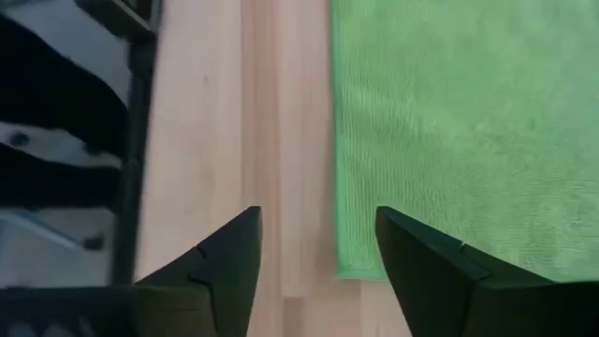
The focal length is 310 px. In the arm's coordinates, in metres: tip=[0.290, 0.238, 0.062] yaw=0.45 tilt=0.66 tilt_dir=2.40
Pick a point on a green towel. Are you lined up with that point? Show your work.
Green towel: pixel (466, 74)
Spot straight below the gripper: (349, 226)
Gap right in the image: about 0.072 m
Gap up in the image: about 0.086 m
Image right, in the arm's axes = (cos(yaw), sin(yaw)) = (cos(0.45), sin(0.45)) = (0.900, 0.435)
Image up, in the arm's axes = (-sin(yaw), cos(yaw)) = (-0.435, 0.900)
Move = gap right * image right + gap up * image up = 0.072 * (0.900, 0.435) + 0.086 * (-0.435, 0.900) = (0.027, 0.109) m
Goal = tip + move = (0.290, 0.238) + (0.027, 0.109) = (0.317, 0.347) m
Length of the move = sqrt(0.027^2 + 0.109^2) = 0.112 m
Lined up (within 0.02 m)? 0.112 >= 0.02, so no
